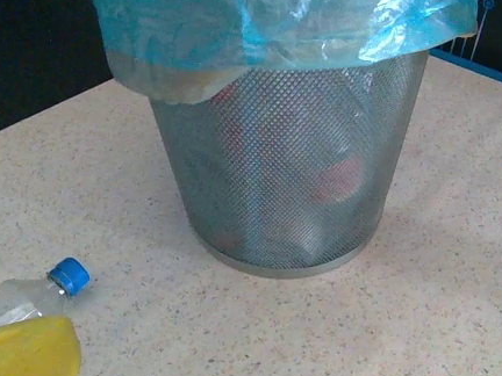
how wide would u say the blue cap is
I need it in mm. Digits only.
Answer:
28
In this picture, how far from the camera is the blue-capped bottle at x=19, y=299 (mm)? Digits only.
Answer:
355
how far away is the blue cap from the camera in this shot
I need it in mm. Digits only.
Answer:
390
